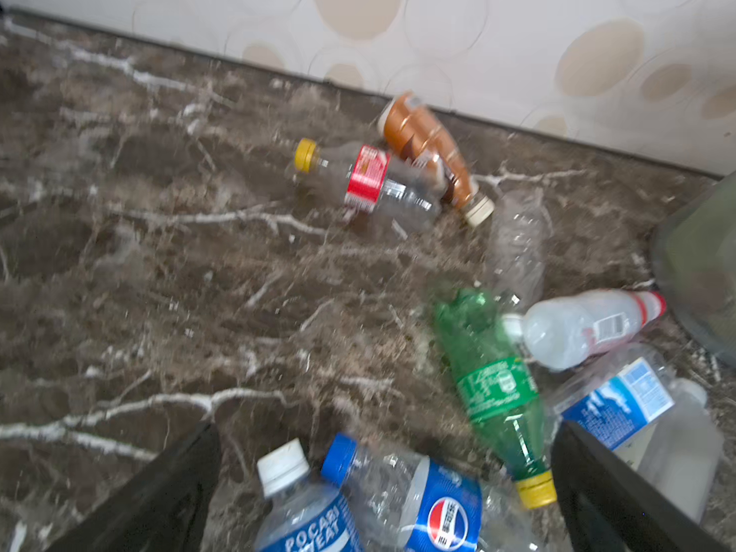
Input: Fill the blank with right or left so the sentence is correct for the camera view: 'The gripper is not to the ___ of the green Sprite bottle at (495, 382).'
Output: Right.
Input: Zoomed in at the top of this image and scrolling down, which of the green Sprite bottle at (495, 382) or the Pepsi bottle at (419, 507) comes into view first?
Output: The green Sprite bottle.
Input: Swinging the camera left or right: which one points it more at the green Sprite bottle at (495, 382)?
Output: Right.
